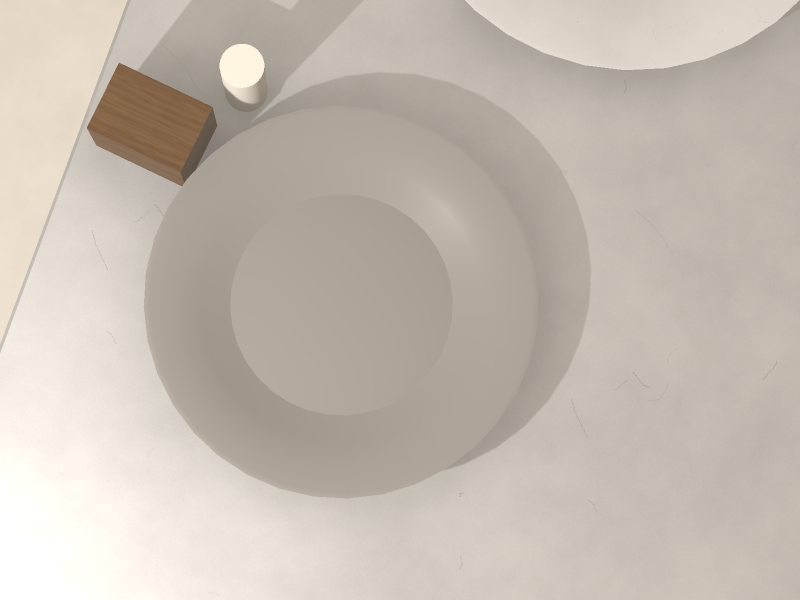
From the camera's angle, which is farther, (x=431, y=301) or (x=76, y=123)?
(x=76, y=123)

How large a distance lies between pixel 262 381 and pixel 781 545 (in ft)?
0.951

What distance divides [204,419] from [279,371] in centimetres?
5.0

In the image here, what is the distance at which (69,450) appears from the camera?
1336 mm

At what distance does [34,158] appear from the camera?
6.486 feet

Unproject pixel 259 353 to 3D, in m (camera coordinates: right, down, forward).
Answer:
(-0.075, 0.029, 1.340)

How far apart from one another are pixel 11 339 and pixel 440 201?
0.789 ft

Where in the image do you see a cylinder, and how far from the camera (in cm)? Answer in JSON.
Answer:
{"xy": [244, 77], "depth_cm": 129.1}

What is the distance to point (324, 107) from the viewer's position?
4.383ft

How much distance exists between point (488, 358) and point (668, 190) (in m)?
0.136

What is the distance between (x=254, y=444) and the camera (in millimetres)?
1322

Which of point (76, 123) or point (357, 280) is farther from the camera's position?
point (76, 123)

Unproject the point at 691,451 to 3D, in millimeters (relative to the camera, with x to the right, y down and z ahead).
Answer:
(156, 81, 1345)

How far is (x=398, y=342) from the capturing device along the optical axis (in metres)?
1.343

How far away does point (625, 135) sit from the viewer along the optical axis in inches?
53.64

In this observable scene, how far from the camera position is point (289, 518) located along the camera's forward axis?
4.381 feet

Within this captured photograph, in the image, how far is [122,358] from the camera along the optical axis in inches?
52.83
